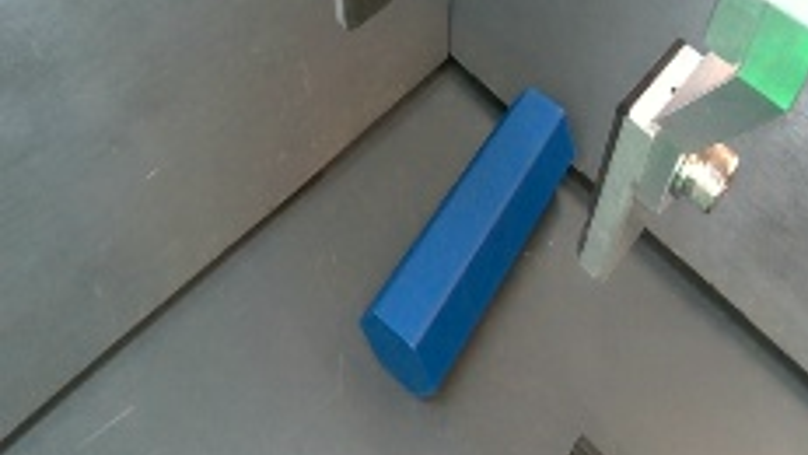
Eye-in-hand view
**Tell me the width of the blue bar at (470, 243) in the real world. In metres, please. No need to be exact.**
0.05 metres

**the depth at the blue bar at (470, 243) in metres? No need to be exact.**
0.29 metres

